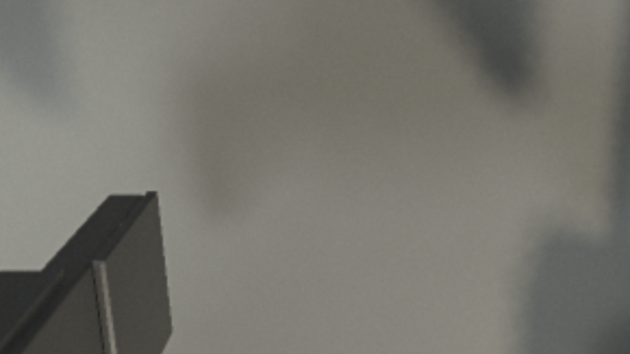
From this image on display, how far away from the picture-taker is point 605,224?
0.415ft

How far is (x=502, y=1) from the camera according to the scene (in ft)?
0.38

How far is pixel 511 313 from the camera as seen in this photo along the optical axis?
0.13 meters

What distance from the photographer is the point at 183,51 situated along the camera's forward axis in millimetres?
124

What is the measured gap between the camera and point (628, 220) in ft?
0.41

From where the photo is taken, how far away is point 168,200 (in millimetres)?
132

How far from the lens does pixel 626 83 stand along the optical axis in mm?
119
